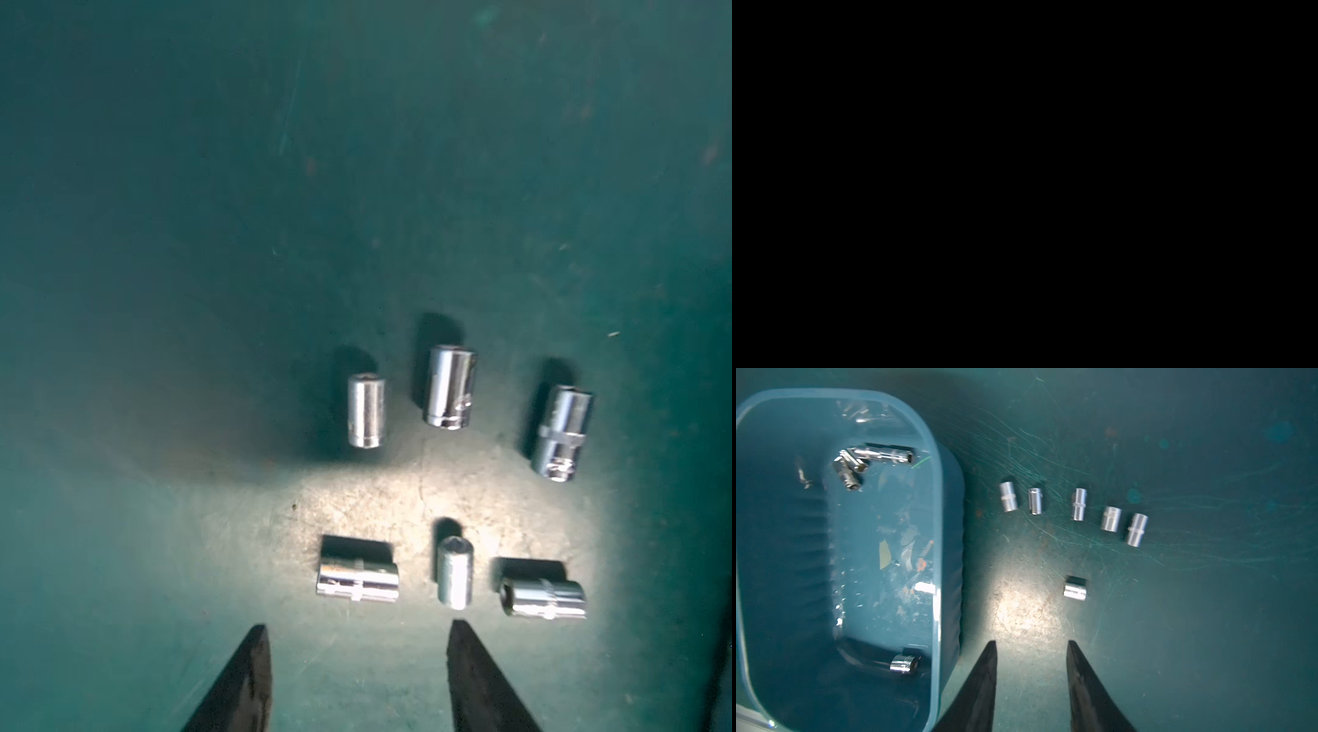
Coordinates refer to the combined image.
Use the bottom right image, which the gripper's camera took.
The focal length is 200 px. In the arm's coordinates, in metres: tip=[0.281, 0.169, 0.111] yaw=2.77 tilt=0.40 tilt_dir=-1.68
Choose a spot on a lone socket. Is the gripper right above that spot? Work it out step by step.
Lone socket: at (903, 663)
Spot straight below the gripper: (1037, 592)
Error right in the image ≈ -0.134 m
Error up in the image ≈ -0.073 m
Image right, in the arm's axes = (cos(yaw), sin(yaw)) = (cos(2.77), sin(2.77)) = (-0.932, 0.363)
Image up, in the arm's axes = (-sin(yaw), cos(yaw)) = (-0.363, -0.932)
Move = error right × image right + error up × image up = -0.134 × (-0.932, 0.363) + (-0.073) × (-0.363, -0.932) = (0.151, 0.019) m
Goal = tip + move = (0.281, 0.169) + (0.151, 0.019) = (0.432, 0.188) m
Length of the move = √(0.151² + 0.019²) = 0.152 m
Lined up (within 0.02 m)? 0.152 ≥ 0.02, so no
